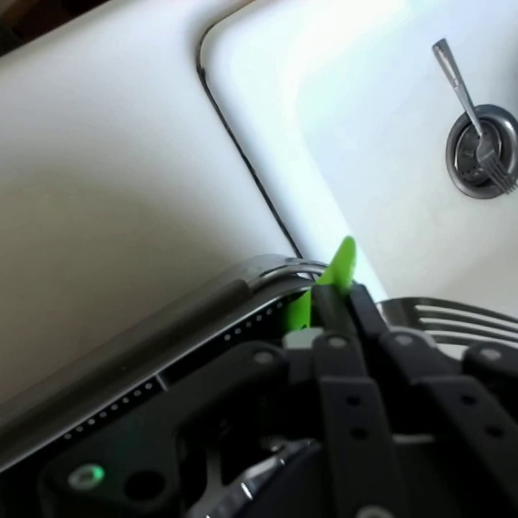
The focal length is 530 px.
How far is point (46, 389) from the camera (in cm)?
26.5
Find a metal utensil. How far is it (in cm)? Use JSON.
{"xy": [460, 324], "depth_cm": 22.9}
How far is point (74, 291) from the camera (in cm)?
36.3
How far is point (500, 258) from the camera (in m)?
0.661
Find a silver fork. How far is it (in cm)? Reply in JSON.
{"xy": [486, 155], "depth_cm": 64.6}
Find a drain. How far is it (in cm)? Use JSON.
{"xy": [502, 128], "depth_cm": 64.6}
